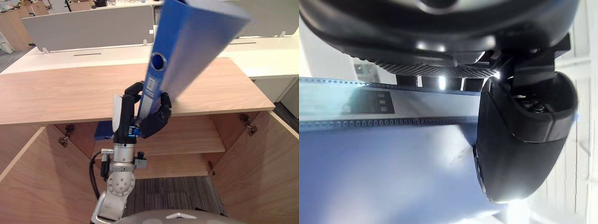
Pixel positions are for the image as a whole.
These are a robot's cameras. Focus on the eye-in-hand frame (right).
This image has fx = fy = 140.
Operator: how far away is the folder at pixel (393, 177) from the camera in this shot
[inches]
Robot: 3.2 inches
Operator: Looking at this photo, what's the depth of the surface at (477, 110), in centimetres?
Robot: 9.9 centimetres
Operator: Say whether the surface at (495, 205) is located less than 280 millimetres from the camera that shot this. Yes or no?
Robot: yes
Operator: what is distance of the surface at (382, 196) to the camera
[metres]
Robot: 0.083 metres
